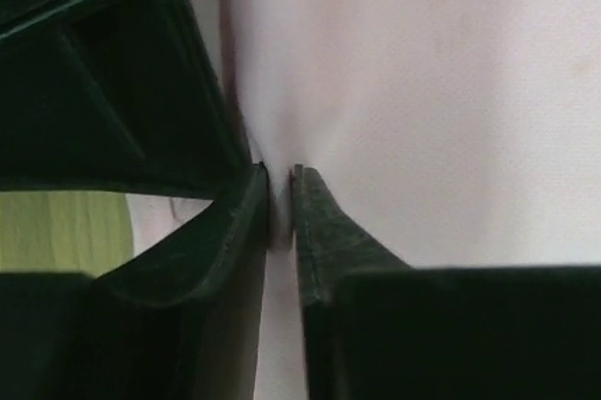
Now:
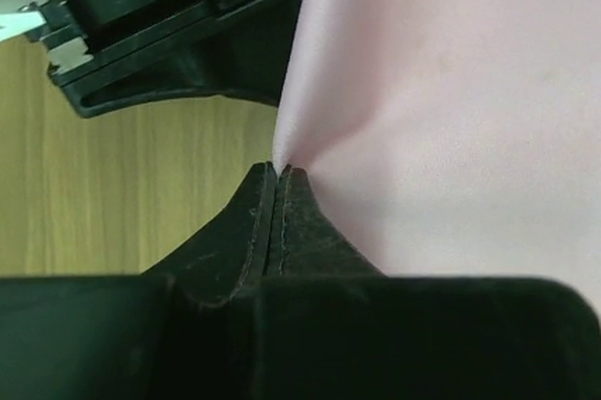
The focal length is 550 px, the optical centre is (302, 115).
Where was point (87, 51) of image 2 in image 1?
moved
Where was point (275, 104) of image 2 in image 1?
moved
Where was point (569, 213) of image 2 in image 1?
hidden
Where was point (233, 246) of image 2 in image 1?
on the gripper
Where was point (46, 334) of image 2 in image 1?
on the gripper
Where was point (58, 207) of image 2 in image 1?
out of view
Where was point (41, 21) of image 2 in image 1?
moved
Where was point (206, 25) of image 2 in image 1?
moved
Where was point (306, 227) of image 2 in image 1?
on the gripper
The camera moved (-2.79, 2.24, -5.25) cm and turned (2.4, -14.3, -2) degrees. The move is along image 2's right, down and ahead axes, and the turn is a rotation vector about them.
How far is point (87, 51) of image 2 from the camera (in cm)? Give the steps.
In image 1: it moved, so can't triangulate
Depth ≈ 14.4 cm
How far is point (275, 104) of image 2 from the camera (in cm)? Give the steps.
In image 1: it moved, so can't triangulate
Depth ≈ 18.6 cm
